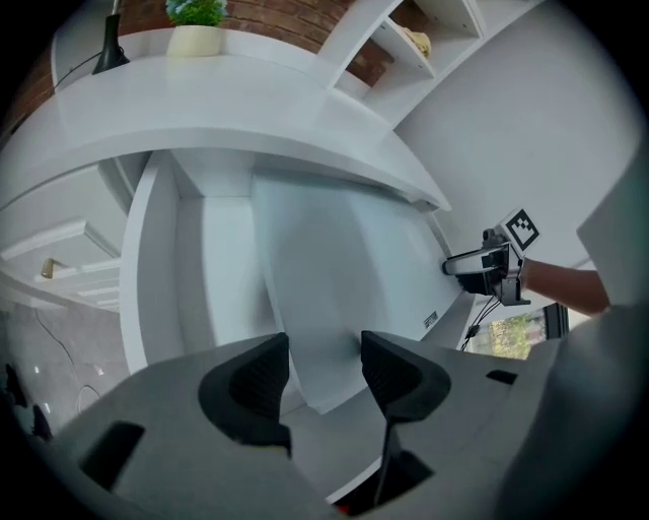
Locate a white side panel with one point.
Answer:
(153, 265)

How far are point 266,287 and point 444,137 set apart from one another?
0.94 m

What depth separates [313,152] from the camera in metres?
0.11

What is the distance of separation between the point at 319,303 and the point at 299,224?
0.199 feet

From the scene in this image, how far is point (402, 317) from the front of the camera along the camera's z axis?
0.12 metres

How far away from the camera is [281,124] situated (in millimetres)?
98

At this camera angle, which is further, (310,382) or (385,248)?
(385,248)

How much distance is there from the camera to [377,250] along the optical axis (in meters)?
0.14

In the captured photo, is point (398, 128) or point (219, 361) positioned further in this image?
point (398, 128)

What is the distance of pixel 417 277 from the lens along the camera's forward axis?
0.15 meters

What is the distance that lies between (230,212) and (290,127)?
0.13 m

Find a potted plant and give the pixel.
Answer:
[199,36]

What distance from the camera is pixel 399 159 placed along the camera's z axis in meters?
0.23

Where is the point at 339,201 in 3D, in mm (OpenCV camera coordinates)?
(14, -55, 142)

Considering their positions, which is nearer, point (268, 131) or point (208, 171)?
point (268, 131)

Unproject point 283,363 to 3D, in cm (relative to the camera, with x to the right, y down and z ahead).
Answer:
(-2.4, 6.1, 7.8)

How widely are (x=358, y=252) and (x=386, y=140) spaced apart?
0.31 m

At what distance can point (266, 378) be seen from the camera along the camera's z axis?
0.197 feet

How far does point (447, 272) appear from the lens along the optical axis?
0.19 metres
